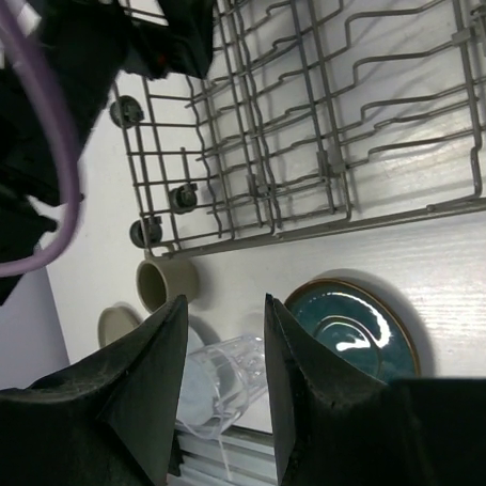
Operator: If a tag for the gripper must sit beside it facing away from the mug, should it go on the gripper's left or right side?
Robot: right
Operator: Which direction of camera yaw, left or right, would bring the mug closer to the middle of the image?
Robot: left
